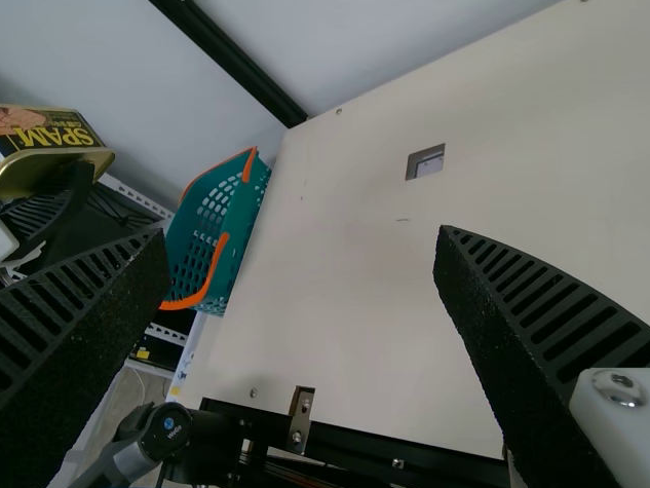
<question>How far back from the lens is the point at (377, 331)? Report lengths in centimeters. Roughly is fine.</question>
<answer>51cm</answer>
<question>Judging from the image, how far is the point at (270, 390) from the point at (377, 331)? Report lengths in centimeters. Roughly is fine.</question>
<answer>20cm</answer>
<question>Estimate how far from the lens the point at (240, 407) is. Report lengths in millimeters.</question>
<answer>618mm</answer>
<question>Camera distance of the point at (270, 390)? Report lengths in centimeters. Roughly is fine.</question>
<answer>59cm</answer>
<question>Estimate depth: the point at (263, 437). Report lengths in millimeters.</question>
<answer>566mm</answer>
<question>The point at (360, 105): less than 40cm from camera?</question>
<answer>No</answer>
